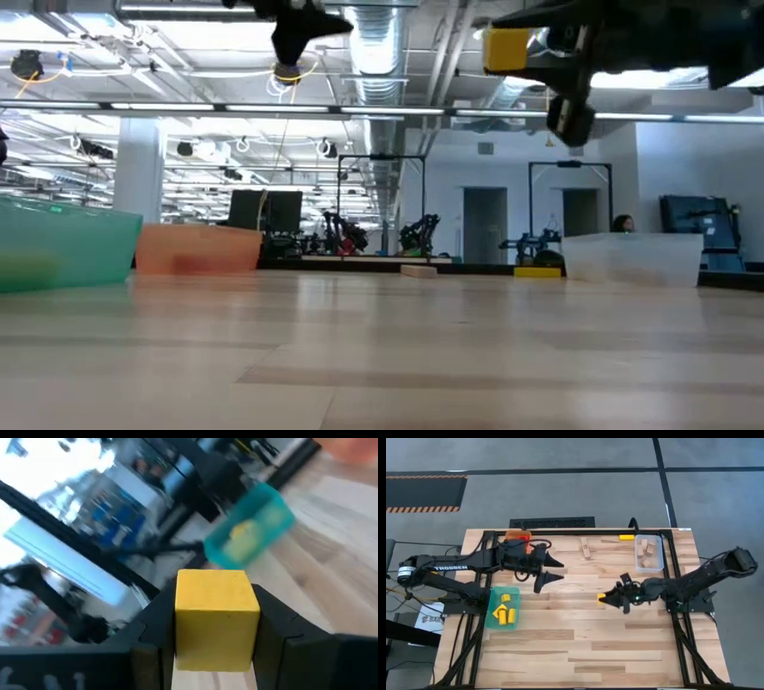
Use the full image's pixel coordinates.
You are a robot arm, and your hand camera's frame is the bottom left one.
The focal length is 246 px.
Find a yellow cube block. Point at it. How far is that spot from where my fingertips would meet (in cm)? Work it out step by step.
Where the fingertips would meet: at (203, 597), depth: about 10.9 cm
Yellow cube block: at (213, 616), depth: about 8.2 cm
Ahead = object depth - fingertip depth = 8.2 - 10.9 = -2.7 cm
Right of the fingertips: about 0.1 cm
Down from the fingertips: about 0.2 cm
Distance = sqrt(ahead^2 + right^2 + down^2) = sqrt((-2.7)^2 + 0.1^2 + 0.2^2) = 2.7 cm
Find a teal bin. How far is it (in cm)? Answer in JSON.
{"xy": [249, 524], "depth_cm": 47.2}
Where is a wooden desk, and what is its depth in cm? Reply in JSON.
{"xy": [358, 554], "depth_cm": 31.4}
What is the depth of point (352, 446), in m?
0.42
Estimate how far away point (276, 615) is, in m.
0.08
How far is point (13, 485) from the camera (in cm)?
58.5
